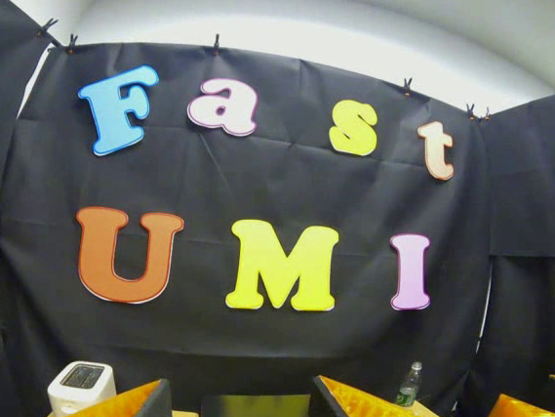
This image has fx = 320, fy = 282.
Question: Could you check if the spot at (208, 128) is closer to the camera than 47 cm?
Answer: Nope

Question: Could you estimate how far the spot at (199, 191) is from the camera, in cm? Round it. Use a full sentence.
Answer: The distance from the camera to the spot at (199, 191) is 86 cm.

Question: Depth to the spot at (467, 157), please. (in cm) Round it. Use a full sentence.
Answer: Along the camera's viewing axis, the spot at (467, 157) is 108 cm out.

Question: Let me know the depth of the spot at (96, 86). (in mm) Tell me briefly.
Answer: The spot at (96, 86) is at a depth of 802 mm.

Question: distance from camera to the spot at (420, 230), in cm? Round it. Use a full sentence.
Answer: The estimated depth of the spot at (420, 230) from the camera is 98 cm.

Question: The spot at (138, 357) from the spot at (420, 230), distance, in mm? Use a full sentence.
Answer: In the real scene, the spot at (138, 357) and the spot at (420, 230) are separated by 989 mm, point to point.

